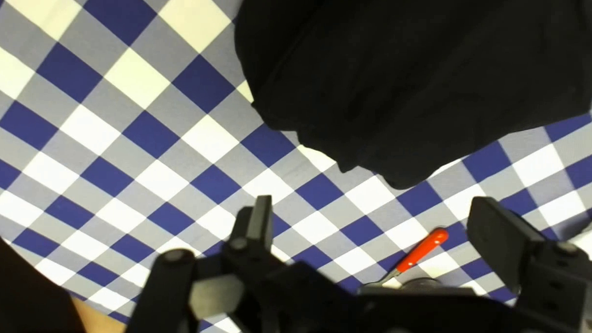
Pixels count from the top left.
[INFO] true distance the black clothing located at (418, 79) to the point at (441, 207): 20.2 centimeters
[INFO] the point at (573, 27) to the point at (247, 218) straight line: 31.8 centimeters
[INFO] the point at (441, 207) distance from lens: 44.6 centimeters
